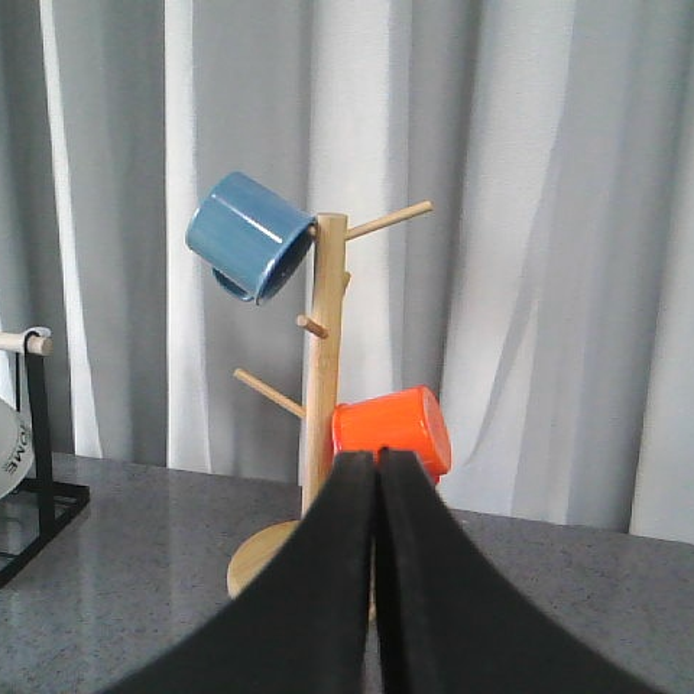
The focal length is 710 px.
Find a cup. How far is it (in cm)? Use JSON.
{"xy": [247, 232], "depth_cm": 47.9}
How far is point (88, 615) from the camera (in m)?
0.517
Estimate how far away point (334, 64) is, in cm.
58.9
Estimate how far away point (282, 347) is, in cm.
69.8
